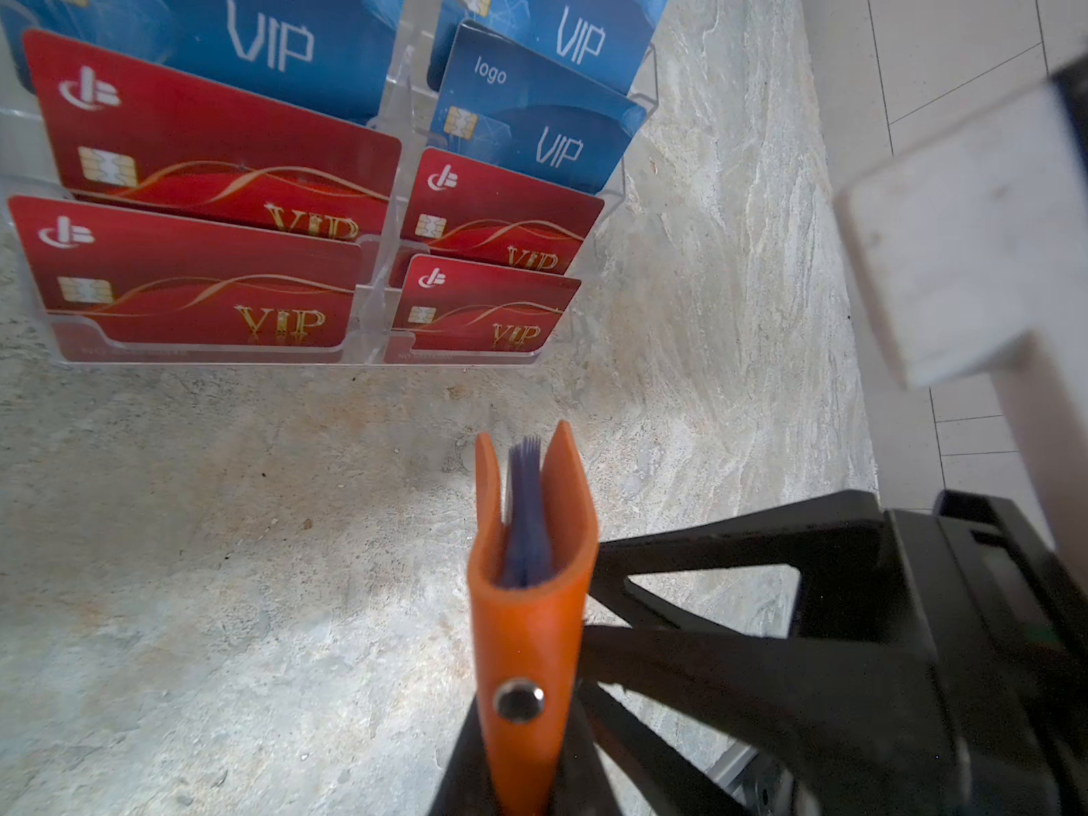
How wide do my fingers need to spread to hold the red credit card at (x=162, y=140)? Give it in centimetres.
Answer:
3.7 centimetres
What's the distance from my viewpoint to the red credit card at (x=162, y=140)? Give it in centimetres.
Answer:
12.2 centimetres
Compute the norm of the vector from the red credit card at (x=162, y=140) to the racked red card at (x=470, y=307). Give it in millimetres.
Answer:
111 millimetres
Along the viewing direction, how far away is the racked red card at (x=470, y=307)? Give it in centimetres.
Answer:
20.2 centimetres
